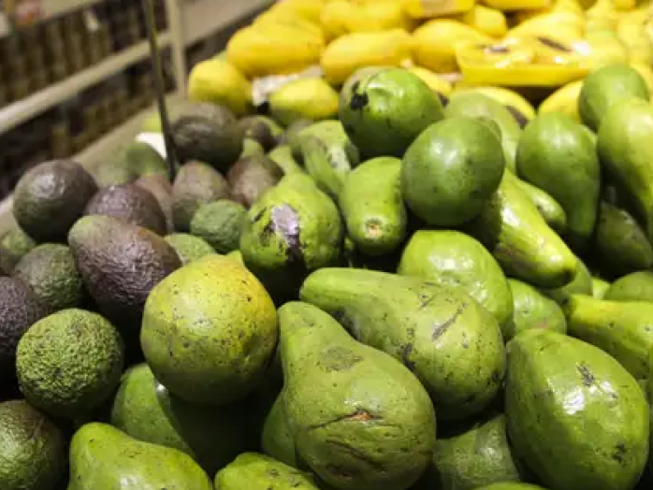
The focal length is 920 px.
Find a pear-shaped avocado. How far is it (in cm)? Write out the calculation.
Position in the image: (418, 331)
Edges: (320, 271), (500, 381)
Size in the image = sqrt((500 - 320)**2 + (381 - 271)**2) = 211 px
Real size ~ 14.8 cm
Depth = focal length * real size / size in the image = 920 * 14.8 / 211 = 64.5 cm
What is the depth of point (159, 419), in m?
0.671
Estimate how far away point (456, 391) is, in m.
0.631
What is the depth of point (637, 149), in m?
0.838
